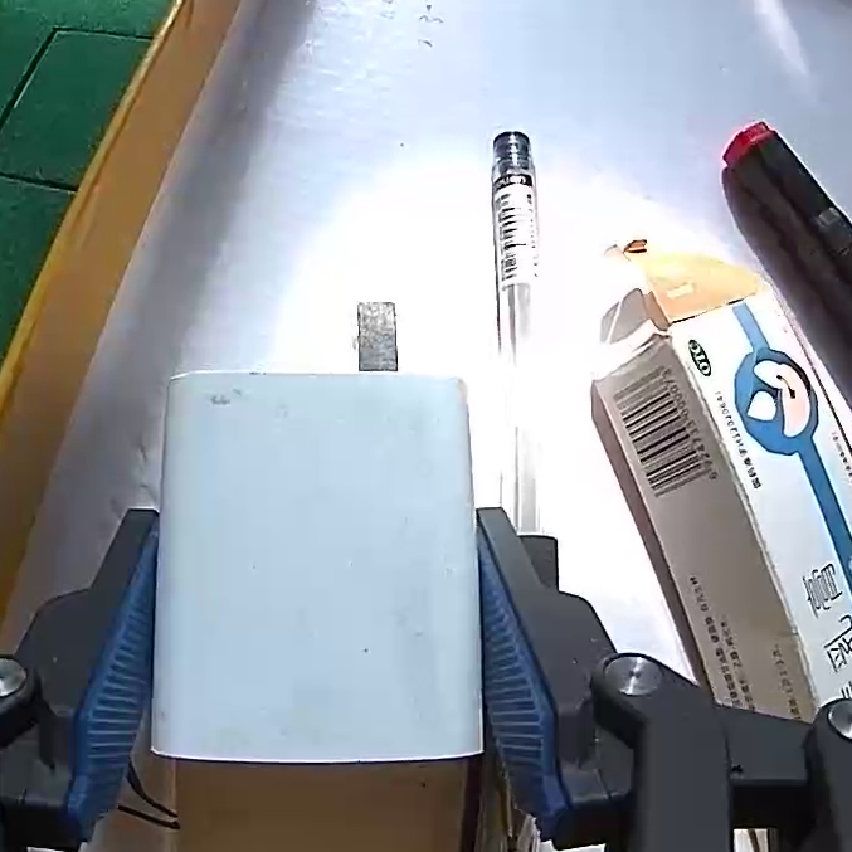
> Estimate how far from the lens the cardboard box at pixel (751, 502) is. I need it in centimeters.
~11.1 centimeters
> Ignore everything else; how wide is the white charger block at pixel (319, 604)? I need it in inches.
~1.7 inches
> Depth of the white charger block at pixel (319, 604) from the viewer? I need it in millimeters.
~98 millimeters
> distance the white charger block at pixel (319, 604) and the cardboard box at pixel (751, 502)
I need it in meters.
~0.073 meters
